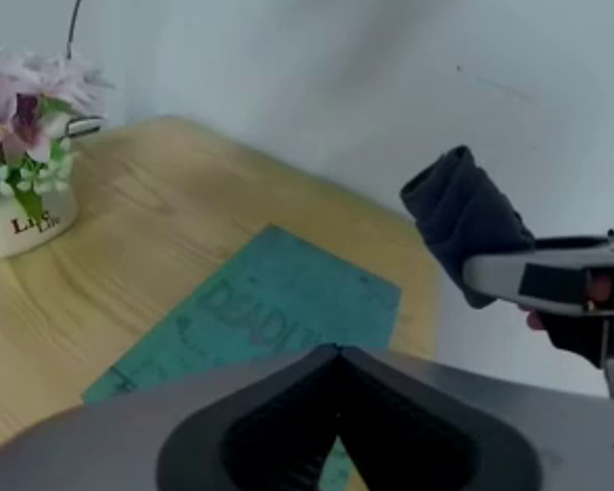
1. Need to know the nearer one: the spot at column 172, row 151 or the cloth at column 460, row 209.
The cloth at column 460, row 209 sits closer.
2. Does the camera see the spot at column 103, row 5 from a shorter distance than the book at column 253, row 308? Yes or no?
No.
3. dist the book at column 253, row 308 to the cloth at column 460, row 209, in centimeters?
My estimate is 18.3 centimeters.
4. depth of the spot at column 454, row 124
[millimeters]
Looks like 428 millimeters.
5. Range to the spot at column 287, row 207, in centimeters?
Approximately 46.2 centimeters.
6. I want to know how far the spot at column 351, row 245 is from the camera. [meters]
Estimated at 0.432 meters.
